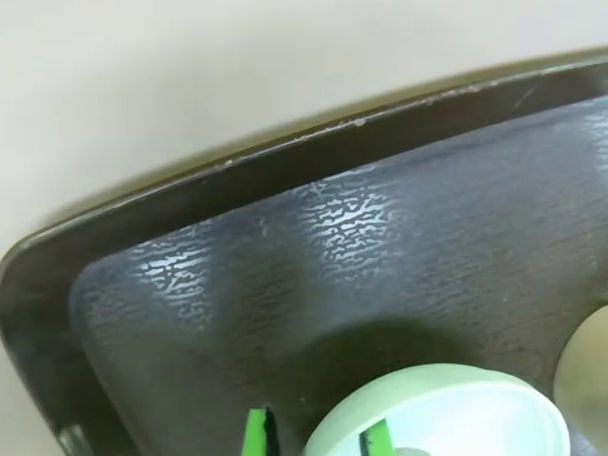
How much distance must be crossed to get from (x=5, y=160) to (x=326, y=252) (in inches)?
4.76

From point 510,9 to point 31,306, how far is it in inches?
9.11

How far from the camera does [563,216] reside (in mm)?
177

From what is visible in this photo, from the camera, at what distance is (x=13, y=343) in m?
0.142

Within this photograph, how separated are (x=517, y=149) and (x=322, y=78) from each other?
8.2cm

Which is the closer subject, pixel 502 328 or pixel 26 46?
pixel 26 46

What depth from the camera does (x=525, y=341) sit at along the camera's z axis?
18.6 cm

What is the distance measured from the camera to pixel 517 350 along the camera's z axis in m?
0.185

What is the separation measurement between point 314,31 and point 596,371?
18.2 centimetres

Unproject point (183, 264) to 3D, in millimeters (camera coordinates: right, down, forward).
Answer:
(-42, 13, 155)

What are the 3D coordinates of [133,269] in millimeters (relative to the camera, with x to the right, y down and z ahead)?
(-60, 14, 151)

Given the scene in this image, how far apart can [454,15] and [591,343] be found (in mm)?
156

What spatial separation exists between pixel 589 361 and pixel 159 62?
0.701 ft

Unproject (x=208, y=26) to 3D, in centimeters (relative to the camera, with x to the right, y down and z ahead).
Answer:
(-3.2, -7.0, 14.6)

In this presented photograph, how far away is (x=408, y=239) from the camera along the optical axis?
0.169m

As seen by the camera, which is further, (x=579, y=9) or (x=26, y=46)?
(x=579, y=9)

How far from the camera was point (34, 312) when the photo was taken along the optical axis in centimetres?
14.3

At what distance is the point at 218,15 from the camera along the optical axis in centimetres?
14.6

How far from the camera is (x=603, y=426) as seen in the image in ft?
0.500

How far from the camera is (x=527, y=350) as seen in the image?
187mm
